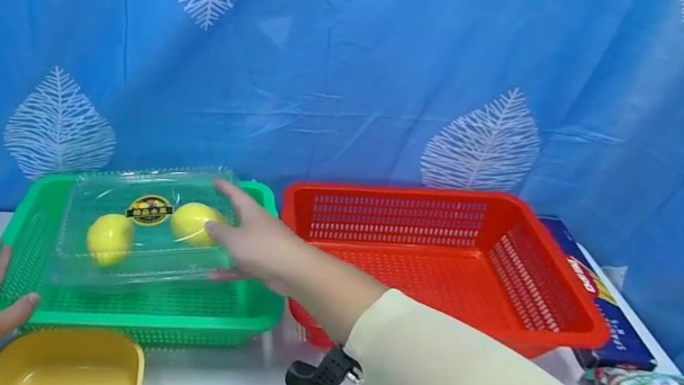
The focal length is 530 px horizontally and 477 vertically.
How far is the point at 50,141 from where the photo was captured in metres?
0.682

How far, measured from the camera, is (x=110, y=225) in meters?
0.594

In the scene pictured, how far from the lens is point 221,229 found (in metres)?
0.550

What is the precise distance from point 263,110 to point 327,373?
16.28 inches

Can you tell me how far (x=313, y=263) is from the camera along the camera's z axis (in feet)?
1.604

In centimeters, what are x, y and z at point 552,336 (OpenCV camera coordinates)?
(23.5, 18.3, 70.7)

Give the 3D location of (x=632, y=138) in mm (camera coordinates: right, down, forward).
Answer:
(387, -86, 831)

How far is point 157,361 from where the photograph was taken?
0.625 meters

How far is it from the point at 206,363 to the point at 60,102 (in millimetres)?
426

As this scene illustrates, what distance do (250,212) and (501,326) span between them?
0.398 m

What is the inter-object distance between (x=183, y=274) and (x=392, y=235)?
1.264 ft

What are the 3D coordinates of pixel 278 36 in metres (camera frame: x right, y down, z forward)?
(-0.080, -0.226, 0.675)

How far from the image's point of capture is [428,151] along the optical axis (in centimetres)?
83.1

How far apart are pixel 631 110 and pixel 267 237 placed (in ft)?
1.857

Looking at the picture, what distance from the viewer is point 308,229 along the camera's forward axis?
0.831m

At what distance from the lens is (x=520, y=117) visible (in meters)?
0.798

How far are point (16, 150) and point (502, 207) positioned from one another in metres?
0.711

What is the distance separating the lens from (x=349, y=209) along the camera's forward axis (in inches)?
32.12
